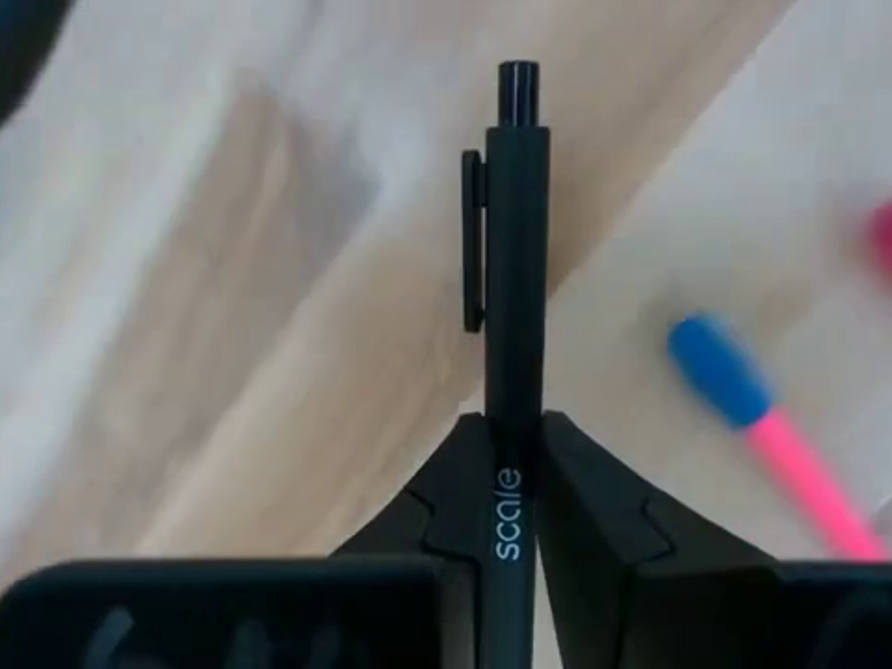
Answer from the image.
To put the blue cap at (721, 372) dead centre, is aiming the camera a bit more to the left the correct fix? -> No.
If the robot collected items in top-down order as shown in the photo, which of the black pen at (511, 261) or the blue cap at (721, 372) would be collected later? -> The blue cap.
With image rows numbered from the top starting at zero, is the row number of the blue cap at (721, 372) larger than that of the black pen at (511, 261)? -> Yes.
